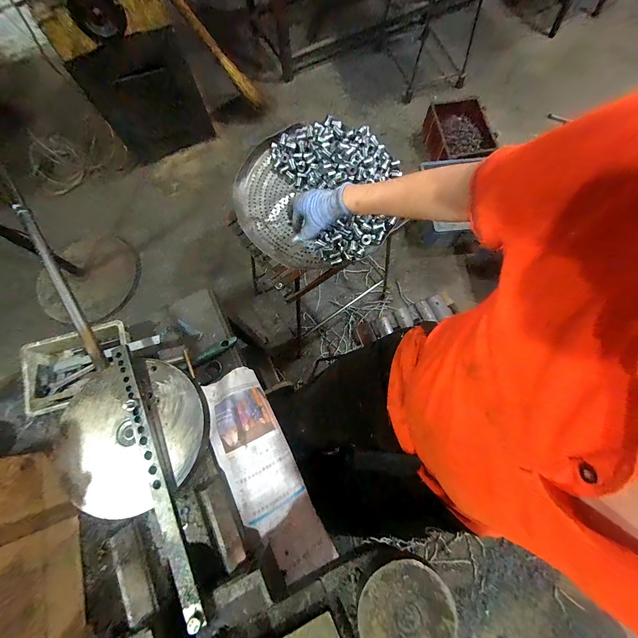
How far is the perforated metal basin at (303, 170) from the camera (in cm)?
65.7
